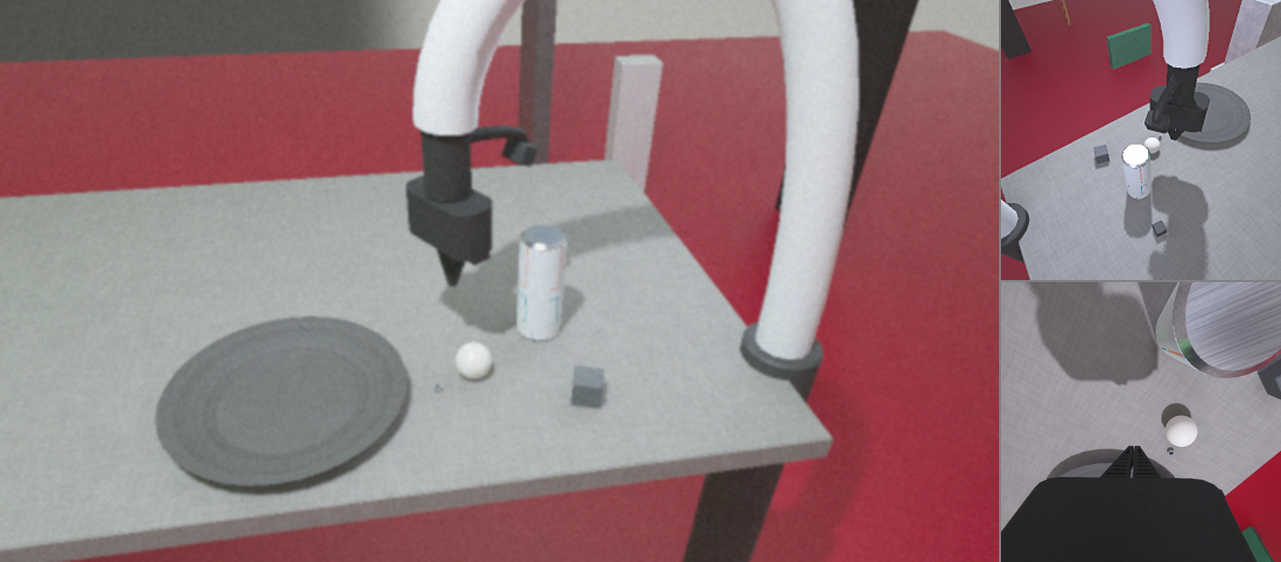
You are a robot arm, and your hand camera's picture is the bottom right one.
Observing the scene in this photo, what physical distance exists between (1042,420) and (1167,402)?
0.574 ft

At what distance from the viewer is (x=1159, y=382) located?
20.8 centimetres

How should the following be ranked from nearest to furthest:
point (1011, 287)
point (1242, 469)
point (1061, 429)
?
point (1011, 287) → point (1061, 429) → point (1242, 469)

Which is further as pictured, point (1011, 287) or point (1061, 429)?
point (1061, 429)

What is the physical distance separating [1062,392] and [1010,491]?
22.1 centimetres

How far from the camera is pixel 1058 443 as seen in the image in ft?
0.823

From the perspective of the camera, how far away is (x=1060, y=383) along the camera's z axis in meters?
0.212

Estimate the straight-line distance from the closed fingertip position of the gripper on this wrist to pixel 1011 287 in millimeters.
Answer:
205

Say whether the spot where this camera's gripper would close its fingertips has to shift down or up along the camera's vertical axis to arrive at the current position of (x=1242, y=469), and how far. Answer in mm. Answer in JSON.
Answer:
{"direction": "down", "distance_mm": 51}

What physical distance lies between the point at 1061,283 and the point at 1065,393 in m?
0.115

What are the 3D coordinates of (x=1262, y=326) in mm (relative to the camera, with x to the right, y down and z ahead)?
(47, -37, 65)

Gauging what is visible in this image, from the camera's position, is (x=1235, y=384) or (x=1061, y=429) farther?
(x=1061, y=429)

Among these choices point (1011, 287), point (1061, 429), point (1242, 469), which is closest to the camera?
point (1011, 287)

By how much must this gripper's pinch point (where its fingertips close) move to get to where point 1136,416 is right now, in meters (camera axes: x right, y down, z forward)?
(0.000, -0.031, 0.081)

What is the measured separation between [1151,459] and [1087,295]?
220 millimetres

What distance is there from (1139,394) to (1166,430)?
57 millimetres

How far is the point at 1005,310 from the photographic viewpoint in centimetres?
17.9

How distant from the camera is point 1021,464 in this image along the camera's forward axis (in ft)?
0.885

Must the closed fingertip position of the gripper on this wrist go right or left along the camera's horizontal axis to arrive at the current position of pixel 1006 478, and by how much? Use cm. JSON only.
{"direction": "left", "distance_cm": 22.1}

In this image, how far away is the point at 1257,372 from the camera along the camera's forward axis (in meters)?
0.201

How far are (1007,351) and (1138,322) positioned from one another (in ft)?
0.515

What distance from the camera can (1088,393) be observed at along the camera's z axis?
21.7 centimetres

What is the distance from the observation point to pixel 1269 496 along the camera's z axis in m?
1.494

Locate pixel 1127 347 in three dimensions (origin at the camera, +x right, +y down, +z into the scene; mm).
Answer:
(-15, -86, 192)

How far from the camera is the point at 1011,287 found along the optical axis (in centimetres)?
17.1

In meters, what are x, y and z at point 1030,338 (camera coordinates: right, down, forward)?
(-0.126, -0.095, 0.191)
